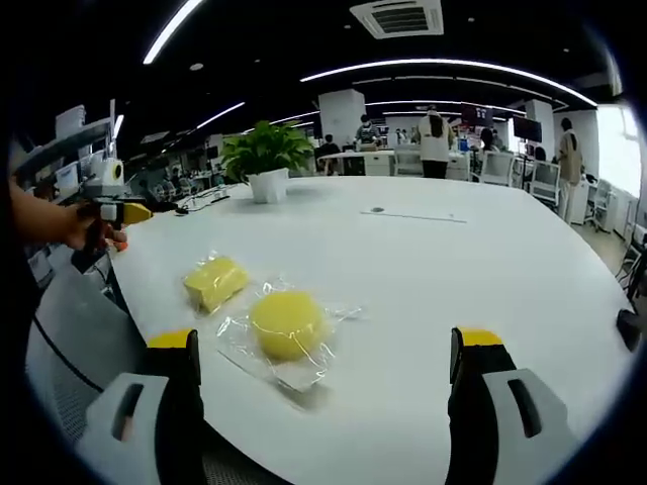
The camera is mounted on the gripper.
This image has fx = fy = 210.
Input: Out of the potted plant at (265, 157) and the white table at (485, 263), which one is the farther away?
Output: the potted plant
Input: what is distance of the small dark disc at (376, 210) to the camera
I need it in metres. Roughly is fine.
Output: 0.59 metres
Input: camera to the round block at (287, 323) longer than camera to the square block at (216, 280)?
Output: no
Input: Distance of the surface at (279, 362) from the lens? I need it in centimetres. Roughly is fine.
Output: 20 centimetres
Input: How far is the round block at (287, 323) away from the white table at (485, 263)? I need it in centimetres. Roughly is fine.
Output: 34 centimetres
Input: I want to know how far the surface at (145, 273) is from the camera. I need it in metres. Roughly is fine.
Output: 0.40 metres
